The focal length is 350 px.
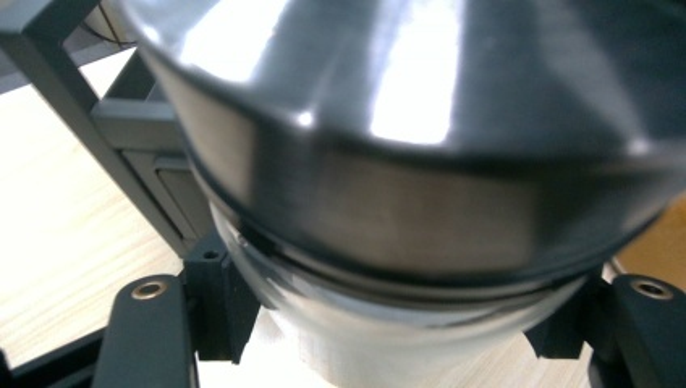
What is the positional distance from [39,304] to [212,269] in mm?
245

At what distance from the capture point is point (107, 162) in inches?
6.70

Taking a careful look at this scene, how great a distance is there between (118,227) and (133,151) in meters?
0.134

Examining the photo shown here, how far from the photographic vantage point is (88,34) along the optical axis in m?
1.577

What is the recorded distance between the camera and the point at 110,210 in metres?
0.273

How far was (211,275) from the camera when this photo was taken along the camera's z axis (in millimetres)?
73

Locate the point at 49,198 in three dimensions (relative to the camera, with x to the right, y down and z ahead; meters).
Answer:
(-0.230, 0.003, 0.273)

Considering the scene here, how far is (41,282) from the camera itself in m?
0.240

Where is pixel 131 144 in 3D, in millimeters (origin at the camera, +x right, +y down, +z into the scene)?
(-97, -23, 160)

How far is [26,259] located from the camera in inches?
9.69

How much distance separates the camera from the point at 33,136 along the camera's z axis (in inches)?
12.12

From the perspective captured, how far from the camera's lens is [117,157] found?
0.547ft

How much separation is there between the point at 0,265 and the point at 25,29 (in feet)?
0.684

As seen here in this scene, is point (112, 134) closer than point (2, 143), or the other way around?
point (112, 134)

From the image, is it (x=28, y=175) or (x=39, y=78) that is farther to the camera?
(x=28, y=175)

